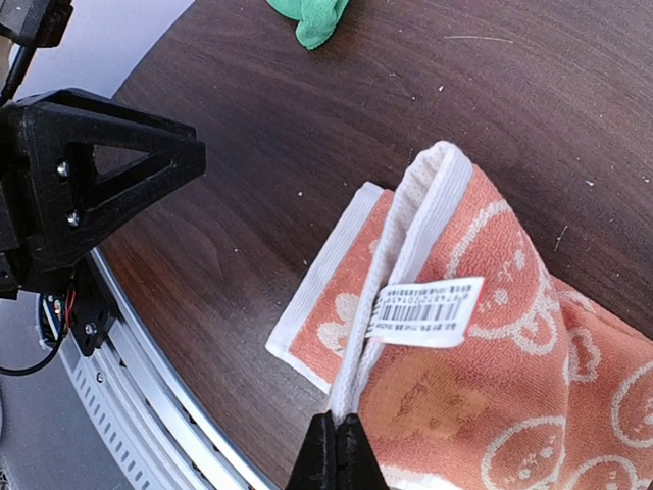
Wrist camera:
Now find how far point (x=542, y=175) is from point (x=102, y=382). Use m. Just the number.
0.40
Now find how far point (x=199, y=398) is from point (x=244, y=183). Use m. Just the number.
0.17
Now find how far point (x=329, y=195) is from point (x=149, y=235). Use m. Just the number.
0.17
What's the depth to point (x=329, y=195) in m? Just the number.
0.23
